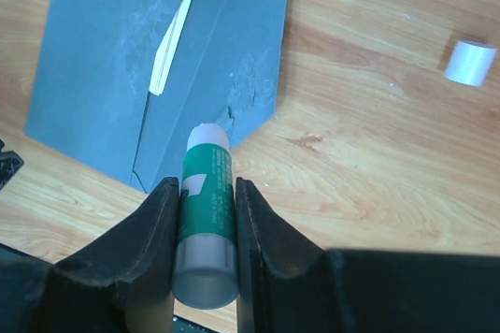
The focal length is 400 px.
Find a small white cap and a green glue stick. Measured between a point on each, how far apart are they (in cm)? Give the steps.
Small white cap: pixel (472, 58), depth ≈ 21.4 cm
Green glue stick: pixel (205, 287), depth ≈ 10.9 cm
Difference across the image ≈ 16.6 cm
Depth difference = 21.4 - 10.9 = 10.5 cm
Total distance = √(difference across the image² + depth difference²) = √(16.6² + 10.5²) = 19.6 cm
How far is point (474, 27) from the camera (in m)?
0.223
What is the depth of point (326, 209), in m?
0.289
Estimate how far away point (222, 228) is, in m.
0.119
